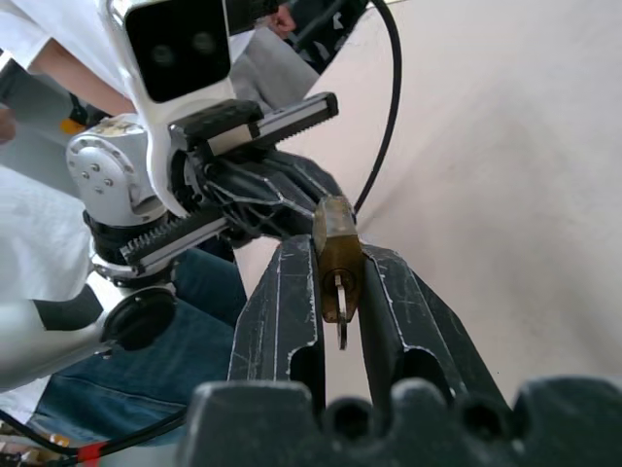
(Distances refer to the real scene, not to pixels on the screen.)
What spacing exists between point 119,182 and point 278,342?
0.22 m

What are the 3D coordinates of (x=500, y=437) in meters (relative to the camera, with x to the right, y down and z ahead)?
(0.027, 0.028, 0.052)

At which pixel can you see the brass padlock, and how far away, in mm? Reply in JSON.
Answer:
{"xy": [337, 269], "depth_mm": 89}

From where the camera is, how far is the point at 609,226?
0.564 feet

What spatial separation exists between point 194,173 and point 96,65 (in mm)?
751

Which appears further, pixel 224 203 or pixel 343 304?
pixel 224 203

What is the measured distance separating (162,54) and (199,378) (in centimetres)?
51.7

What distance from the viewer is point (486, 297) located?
203 millimetres

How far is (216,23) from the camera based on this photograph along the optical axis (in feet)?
0.52

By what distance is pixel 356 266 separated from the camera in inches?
3.50

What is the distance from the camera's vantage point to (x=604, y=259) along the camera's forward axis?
167 mm

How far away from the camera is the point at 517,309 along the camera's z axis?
186mm

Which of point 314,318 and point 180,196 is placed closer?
point 314,318

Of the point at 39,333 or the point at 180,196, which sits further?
the point at 39,333

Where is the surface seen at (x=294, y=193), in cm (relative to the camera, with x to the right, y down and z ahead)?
(-0.4, -1.3, 13.0)

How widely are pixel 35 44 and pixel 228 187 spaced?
33.07 inches

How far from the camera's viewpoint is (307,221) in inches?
4.67

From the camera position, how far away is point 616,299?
0.513 ft
